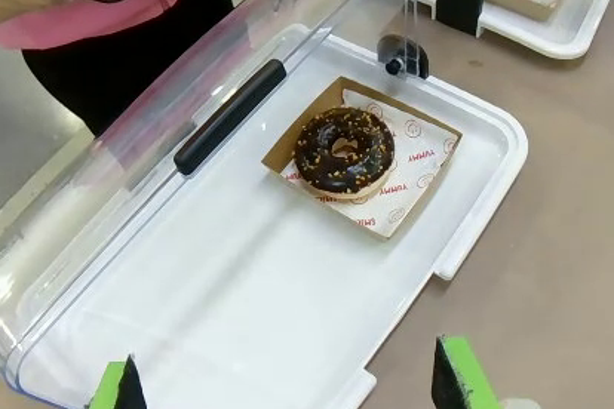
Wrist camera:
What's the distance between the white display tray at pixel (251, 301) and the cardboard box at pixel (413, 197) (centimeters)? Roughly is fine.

17 cm

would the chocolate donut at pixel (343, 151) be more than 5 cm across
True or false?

true

